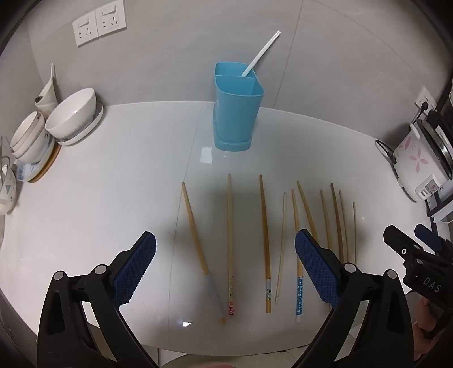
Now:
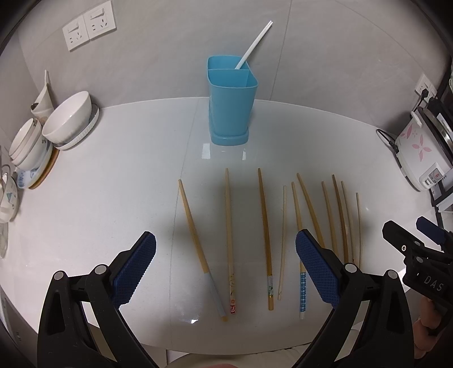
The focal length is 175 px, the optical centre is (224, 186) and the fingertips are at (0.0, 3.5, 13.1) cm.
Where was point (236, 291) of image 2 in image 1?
[235, 293]
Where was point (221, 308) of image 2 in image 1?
[220, 310]
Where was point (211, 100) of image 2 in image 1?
[218, 106]
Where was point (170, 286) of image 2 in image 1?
[169, 287]
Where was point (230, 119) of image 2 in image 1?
[234, 125]
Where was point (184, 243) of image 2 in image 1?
[185, 246]
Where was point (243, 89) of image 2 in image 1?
[249, 97]
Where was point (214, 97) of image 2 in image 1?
[220, 103]
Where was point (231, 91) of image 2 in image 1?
[237, 98]
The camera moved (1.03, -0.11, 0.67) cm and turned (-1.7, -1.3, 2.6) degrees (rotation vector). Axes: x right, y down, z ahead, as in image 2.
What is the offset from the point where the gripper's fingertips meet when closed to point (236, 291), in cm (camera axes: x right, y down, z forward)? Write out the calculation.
Match in image 1: (235, 293)
Lens distortion: too large to triangulate
Depth: about 21.4 cm
Right of the camera: about 1.7 cm
Down from the camera: about 14.9 cm
From the fingertips = (right, down, depth) - fingertips = (1.7, 14.9, 21.4) - (0.0, 3.5, 13.1) = (1.7, 11.4, 8.3) cm
Is that point where the fingertips would close? no
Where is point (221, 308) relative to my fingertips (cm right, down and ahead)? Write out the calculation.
Match in image 1: (220, 310)
Lens distortion: too large to triangulate
Depth: about 19.9 cm
Right of the camera: about -0.4 cm
Down from the camera: about 17.1 cm
From the fingertips = (right, down, depth) - fingertips = (-0.4, 17.1, 19.9) - (0.0, 3.5, 13.1) = (-0.4, 13.6, 6.8) cm
Is that point where the fingertips would close? no
